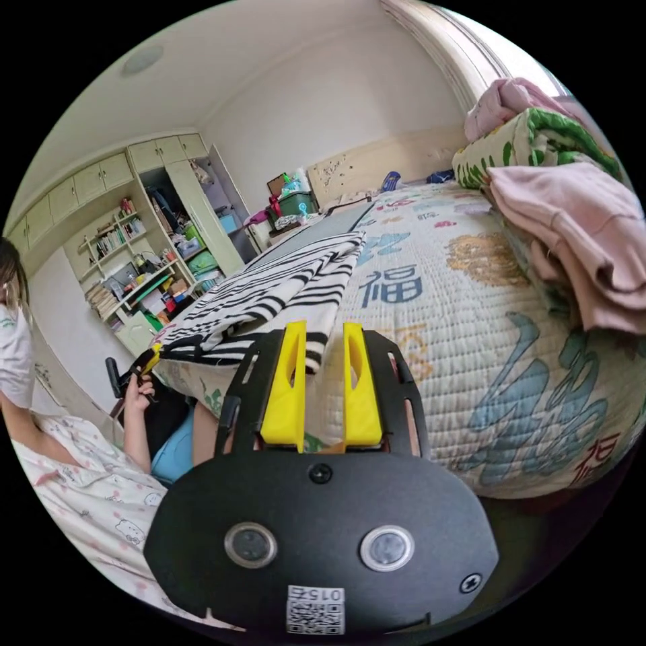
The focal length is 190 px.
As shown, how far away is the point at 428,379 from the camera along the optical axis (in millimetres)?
209

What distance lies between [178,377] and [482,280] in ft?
3.388

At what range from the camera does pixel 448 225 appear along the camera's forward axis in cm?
46.0

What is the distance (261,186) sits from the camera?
3.007 m

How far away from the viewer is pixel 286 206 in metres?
2.732

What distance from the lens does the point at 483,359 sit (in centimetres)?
17.8

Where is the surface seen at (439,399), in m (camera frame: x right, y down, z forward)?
(0.138, 0.081, 0.192)

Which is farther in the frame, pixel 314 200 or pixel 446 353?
pixel 314 200

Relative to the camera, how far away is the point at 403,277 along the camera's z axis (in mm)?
358

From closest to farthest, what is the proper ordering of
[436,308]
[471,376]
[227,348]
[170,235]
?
[471,376], [436,308], [227,348], [170,235]

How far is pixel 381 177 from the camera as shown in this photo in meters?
2.283

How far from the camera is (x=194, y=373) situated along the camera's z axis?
51.8cm

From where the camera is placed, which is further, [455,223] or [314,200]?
[314,200]

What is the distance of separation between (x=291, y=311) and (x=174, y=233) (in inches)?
156.47

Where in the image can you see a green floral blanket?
(538, 140)

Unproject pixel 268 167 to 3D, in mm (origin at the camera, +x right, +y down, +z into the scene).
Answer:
(-1031, -3073, 2733)

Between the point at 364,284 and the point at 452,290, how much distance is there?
18.4 centimetres

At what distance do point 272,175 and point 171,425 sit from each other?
158.14 inches
